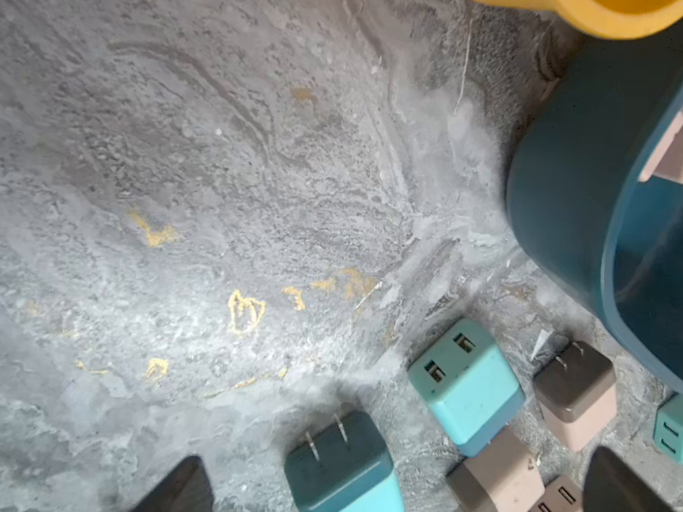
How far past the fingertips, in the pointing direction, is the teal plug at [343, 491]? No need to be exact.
~2 inches

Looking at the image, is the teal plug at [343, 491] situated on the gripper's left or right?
left

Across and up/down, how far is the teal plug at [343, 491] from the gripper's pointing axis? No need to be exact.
1 inch to the left / 3 inches down

